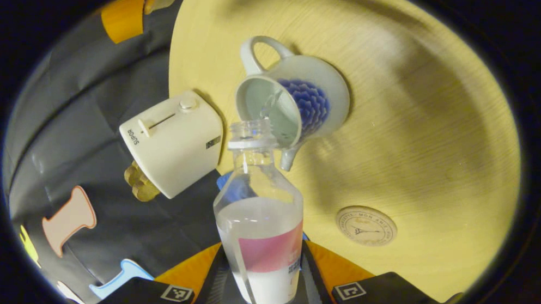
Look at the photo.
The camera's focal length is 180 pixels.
Could you estimate how far the bottle at x=261, y=227 is from the camera (centimeters)? Tell me briefly.
8.2 centimeters, roughly.

Could you estimate how far the coaster at x=366, y=225 is from the camera (centimeters)? Tell me briefly.
19.9 centimeters, roughly.

Could you estimate how far the point at x=290, y=214 is from the camera (centimeters)? Tell me briefly.
9.0 centimeters, roughly.

